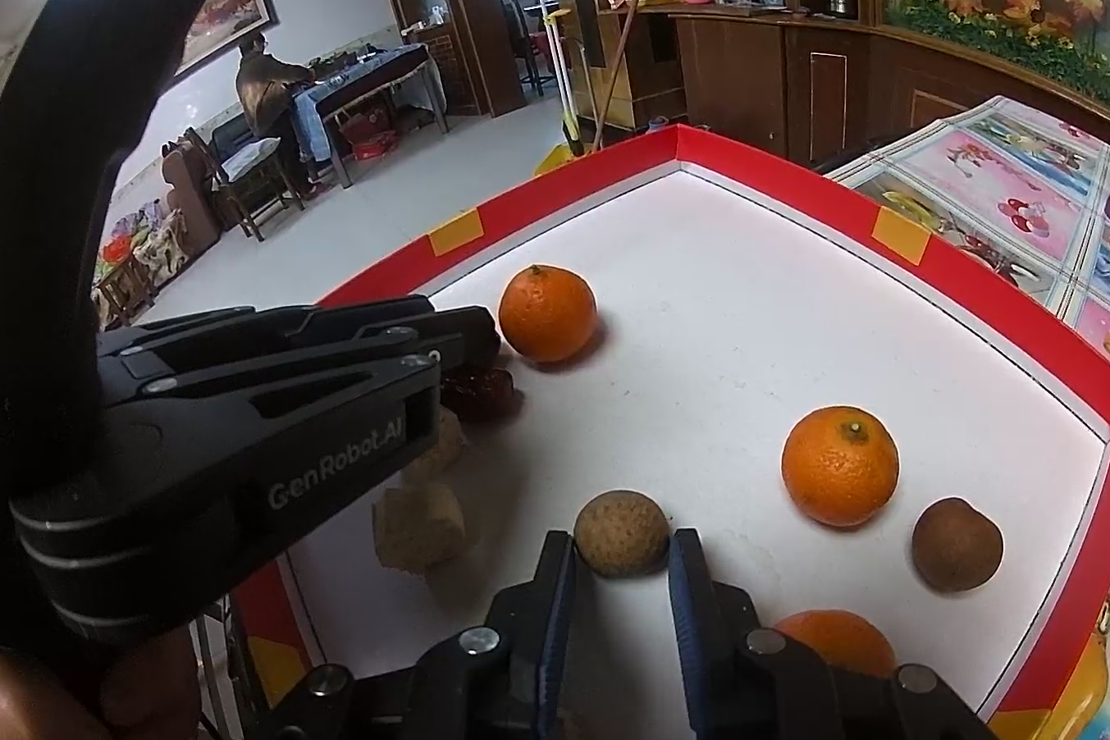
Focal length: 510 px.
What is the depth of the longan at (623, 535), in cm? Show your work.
Real size ~ 2.2 cm
Edge pixels: (623, 490), (623, 578)
Apparent size = 578 - 490 = 88 px
Distance = focal length * real size / apparent size = 510 * 2.2 / 88 = 12.8 cm
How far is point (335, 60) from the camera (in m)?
2.86
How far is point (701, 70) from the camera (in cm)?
130.5
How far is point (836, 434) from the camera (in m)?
0.12
